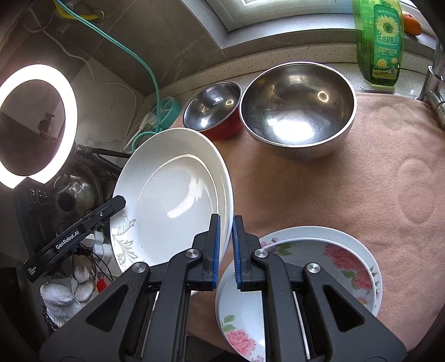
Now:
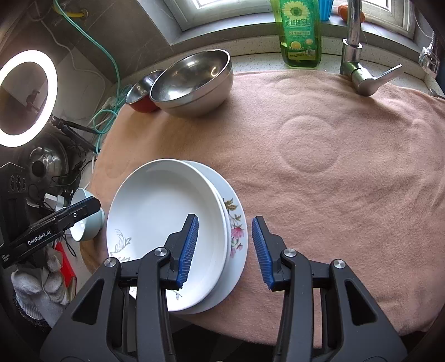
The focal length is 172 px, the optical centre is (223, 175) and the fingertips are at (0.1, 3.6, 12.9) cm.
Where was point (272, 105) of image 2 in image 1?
[385, 145]
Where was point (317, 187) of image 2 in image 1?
[422, 236]
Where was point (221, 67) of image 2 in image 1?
[333, 91]
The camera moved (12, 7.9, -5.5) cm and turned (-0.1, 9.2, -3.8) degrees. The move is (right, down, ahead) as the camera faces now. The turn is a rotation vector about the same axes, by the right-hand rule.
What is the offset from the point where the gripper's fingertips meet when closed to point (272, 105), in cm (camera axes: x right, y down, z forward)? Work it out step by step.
Same point in image 1: (385, 145)
Lens distortion: too large to triangulate
Estimated depth ≈ 23.8 cm
Right of the camera ≈ 7.4 cm
Down from the camera ≈ -10.7 cm
Offset = (right, down, depth) - fingertips = (7.4, -10.7, 23.8) - (0.1, 3.6, 12.9) = (7.3, -14.3, 10.9) cm
Would closing now pinch that exact spot? no
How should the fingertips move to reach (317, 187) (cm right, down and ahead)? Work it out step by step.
Same point in image 1: (422, 236)
Lens distortion: too large to triangulate
Estimated depth ≈ 17.9 cm
Right of the camera ≈ 11.0 cm
Down from the camera ≈ 1.4 cm
Offset = (right, down, depth) - fingertips = (11.0, 1.4, 17.9) - (0.1, 3.6, 12.9) = (10.9, -2.2, 5.0) cm
Would closing now pinch that exact spot? no
